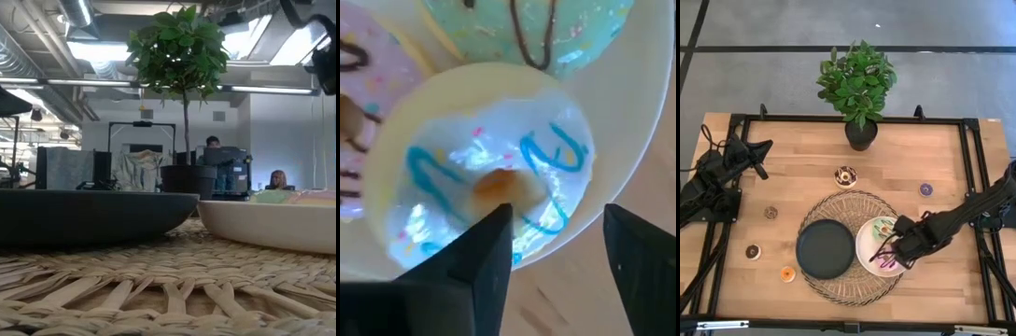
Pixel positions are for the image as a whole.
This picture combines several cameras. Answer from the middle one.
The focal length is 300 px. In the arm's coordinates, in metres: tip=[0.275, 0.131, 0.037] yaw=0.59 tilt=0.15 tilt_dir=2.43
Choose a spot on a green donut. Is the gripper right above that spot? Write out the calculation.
Green donut: at (537, 22)
Spot straight below the gripper: (565, 214)
Error right in the picture ≈ -0.010 m
Error up in the picture ≈ 0.066 m
Picture right, in the arm's axes = (cos(yaw), sin(yaw)) = (cos(0.59), sin(0.59)) = (0.831, 0.556)
Picture up, in the arm's axes = (-sin(yaw), cos(yaw)) = (-0.556, 0.831)
Move = error right × picture right + error up × picture up = -0.010 × (0.831, 0.556) + 0.066 × (-0.556, 0.831) = (-0.045, 0.049) m
New position = tip + move = (0.275, 0.131) + (-0.045, 0.049) = (0.230, 0.180) m
Length of the move = √((-0.045)² + 0.049²) = 0.067 m
Lined up (within 0.02 m)? 0.067 ≥ 0.02, so no
